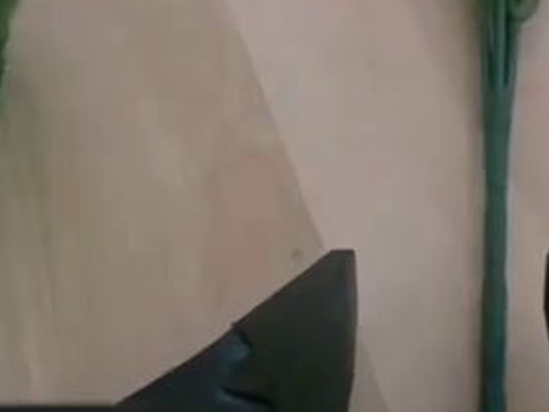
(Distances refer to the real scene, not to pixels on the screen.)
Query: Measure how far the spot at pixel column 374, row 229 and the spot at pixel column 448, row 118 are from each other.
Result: It's about 3.8 centimetres.
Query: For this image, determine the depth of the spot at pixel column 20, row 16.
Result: About 15.7 centimetres from the camera.
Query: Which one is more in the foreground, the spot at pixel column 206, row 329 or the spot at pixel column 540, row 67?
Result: The spot at pixel column 206, row 329 is closer.
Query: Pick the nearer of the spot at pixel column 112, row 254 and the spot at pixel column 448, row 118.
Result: The spot at pixel column 112, row 254 is closest.
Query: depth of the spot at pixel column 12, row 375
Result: About 11.1 centimetres.
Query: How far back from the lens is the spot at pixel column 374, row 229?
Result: Around 12.9 centimetres.
